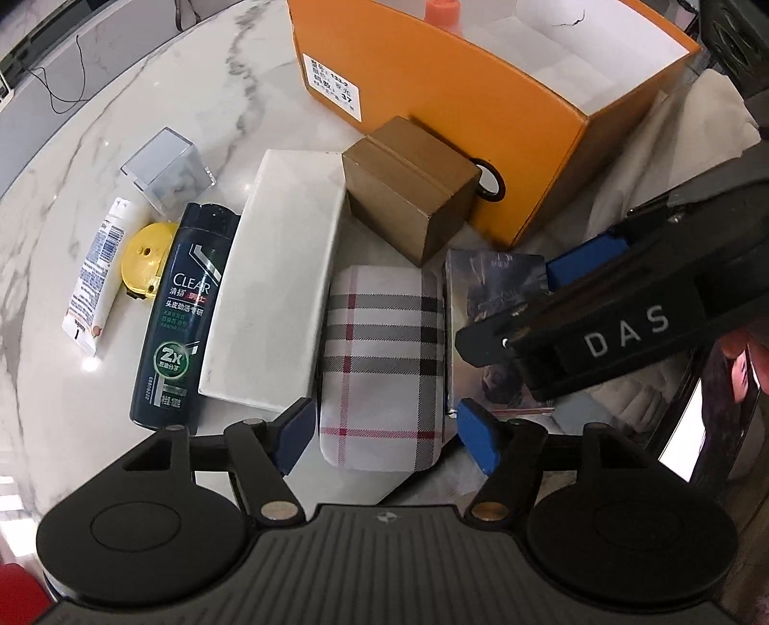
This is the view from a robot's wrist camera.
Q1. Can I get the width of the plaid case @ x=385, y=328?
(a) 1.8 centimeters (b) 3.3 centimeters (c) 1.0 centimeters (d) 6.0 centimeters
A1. d

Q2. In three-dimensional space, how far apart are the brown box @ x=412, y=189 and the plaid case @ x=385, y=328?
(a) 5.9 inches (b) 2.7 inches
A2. b

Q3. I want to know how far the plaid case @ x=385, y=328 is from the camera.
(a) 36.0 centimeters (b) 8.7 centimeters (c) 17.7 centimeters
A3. c

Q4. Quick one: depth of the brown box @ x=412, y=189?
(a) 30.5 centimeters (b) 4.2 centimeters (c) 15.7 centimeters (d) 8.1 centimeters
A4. c

